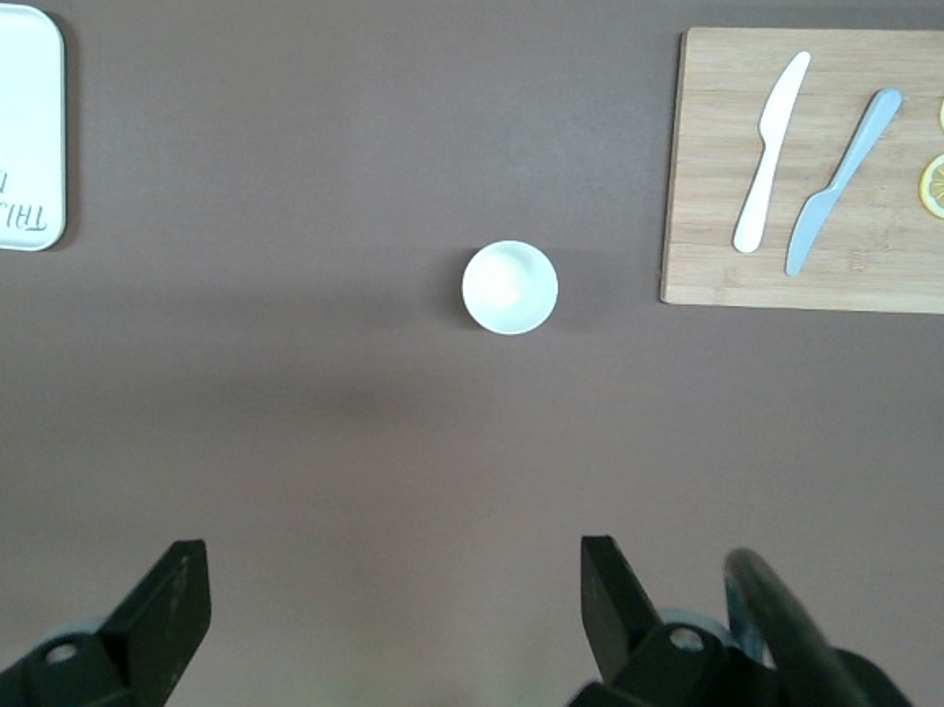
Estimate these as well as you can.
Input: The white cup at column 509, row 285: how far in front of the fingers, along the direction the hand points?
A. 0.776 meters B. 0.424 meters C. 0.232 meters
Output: B
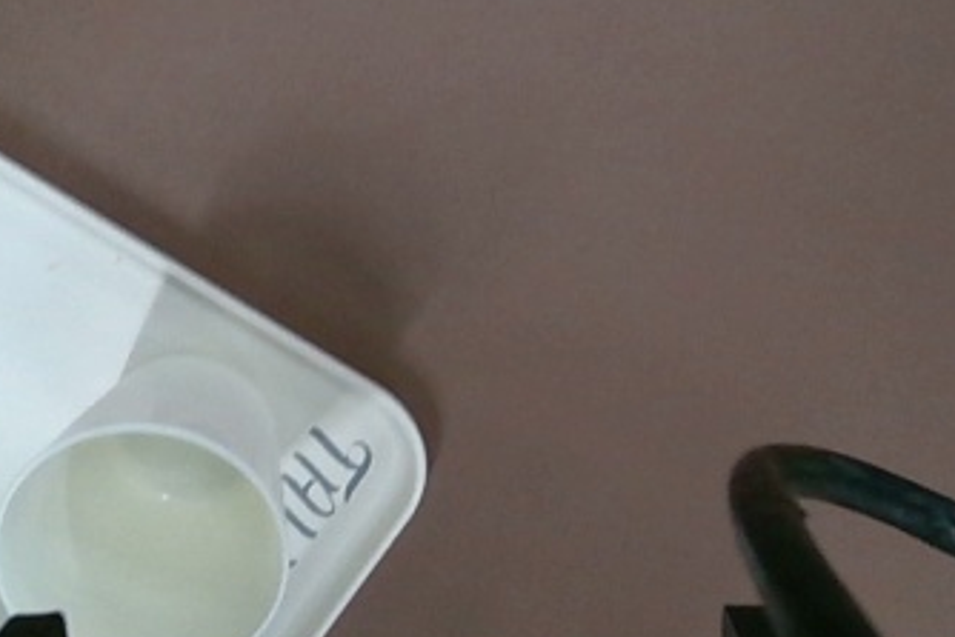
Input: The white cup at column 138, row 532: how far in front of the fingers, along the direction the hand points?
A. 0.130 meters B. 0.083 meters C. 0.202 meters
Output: C
